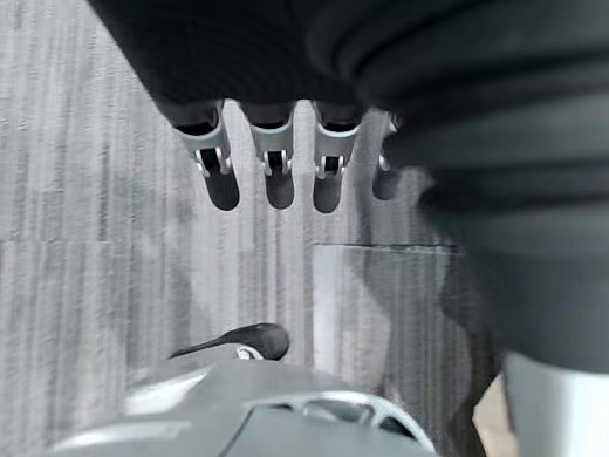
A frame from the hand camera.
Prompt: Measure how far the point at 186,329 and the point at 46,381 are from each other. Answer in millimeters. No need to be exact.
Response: 205 mm

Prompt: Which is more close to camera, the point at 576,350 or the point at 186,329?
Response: The point at 576,350

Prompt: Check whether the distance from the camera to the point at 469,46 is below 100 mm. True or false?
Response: True

